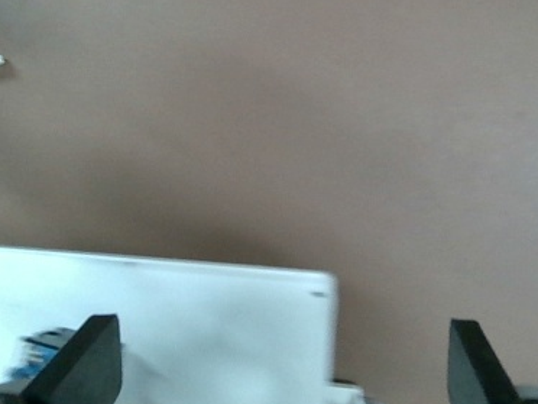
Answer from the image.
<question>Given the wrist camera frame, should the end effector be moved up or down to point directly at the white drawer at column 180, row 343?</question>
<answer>down</answer>
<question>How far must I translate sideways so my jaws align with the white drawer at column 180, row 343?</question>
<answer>5.5 cm left</answer>
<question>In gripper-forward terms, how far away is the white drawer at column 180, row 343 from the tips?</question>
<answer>approx. 8.7 cm</answer>
